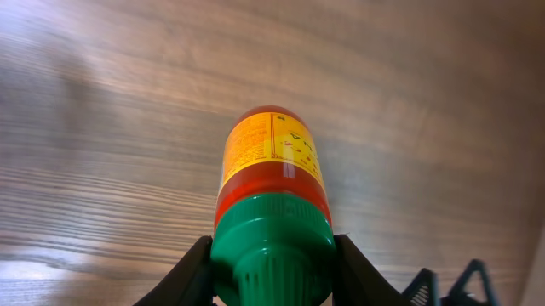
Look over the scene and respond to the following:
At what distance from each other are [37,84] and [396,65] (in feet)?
1.778

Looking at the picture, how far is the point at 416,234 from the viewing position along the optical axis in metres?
0.572

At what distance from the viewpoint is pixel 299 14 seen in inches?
16.84

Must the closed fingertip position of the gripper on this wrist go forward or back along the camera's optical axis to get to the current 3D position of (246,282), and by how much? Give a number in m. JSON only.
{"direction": "back", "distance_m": 0.023}

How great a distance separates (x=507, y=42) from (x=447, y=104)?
0.201m

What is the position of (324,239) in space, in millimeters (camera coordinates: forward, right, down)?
(78, 14, 24)

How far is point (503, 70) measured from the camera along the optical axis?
1.914ft

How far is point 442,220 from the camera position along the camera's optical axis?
0.590 m

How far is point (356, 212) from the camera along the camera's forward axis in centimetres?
51.6

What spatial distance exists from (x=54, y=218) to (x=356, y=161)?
0.467m

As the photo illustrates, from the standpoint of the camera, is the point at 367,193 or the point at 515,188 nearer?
the point at 367,193

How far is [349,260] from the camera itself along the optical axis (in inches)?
2.82

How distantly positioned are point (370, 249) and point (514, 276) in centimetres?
47.5

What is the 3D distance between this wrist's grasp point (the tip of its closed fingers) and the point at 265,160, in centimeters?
3.2

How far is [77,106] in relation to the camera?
353 mm

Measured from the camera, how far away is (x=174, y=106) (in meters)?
0.391

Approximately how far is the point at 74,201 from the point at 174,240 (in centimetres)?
14.5

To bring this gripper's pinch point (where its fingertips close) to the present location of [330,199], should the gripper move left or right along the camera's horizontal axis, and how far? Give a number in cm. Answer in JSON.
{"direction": "right", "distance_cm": 10.3}

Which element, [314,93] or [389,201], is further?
[389,201]

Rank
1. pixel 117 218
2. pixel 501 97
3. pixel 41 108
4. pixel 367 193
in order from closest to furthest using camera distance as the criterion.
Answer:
pixel 41 108 → pixel 117 218 → pixel 367 193 → pixel 501 97

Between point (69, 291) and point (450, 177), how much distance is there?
70.1 centimetres

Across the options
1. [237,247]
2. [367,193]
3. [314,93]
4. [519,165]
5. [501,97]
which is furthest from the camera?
[519,165]

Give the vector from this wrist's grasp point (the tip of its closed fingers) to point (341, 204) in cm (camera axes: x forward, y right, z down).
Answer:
(40.8, 12.5, 5.9)

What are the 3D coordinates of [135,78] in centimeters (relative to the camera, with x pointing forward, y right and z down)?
(37.0, -18.5, -10.1)

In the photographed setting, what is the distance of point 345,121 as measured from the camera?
48.0cm

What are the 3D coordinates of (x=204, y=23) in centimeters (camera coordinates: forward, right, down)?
(38.8, -9.7, -18.4)

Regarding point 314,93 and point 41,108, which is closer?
point 41,108
